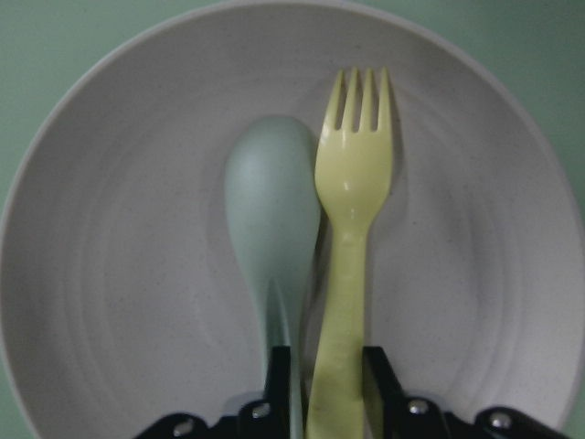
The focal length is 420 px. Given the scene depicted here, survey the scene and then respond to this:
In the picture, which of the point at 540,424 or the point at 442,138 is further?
the point at 442,138

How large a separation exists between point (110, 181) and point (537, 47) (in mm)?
164

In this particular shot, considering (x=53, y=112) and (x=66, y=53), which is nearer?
(x=53, y=112)

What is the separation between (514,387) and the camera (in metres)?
0.148

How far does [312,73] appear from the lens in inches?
5.85

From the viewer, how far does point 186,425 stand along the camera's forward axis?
104 millimetres

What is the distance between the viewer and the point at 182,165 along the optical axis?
0.524 ft

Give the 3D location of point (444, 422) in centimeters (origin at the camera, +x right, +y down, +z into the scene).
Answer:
(3.9, 5.2, 10.9)

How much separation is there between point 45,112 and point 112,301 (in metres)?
0.080

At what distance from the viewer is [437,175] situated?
15.3 cm

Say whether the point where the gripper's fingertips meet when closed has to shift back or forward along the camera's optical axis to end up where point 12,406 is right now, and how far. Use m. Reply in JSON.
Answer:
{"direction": "forward", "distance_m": 0.019}

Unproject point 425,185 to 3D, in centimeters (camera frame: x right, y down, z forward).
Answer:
(4.8, -1.3, 15.5)

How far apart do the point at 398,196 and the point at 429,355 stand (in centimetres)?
6.2

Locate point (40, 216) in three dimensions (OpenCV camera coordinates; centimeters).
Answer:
(-8.9, -0.2, 14.9)

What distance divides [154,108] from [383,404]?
0.122 metres

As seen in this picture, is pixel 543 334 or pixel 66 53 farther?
pixel 66 53

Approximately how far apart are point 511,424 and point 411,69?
0.106 meters

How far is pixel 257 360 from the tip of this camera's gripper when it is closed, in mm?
28

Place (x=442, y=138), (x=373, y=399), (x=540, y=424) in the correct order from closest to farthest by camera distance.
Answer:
(x=540, y=424) < (x=373, y=399) < (x=442, y=138)

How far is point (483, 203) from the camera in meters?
0.150

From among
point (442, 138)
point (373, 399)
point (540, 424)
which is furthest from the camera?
point (442, 138)

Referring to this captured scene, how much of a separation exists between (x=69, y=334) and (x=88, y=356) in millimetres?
11

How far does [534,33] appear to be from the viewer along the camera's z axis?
0.505 feet

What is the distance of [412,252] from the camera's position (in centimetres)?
16.0

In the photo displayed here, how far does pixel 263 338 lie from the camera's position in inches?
6.24

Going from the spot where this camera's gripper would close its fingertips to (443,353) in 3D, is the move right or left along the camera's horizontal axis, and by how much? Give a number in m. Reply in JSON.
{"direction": "right", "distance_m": 0.045}

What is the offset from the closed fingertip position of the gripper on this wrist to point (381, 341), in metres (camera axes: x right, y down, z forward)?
(0.021, -0.011, 0.003)
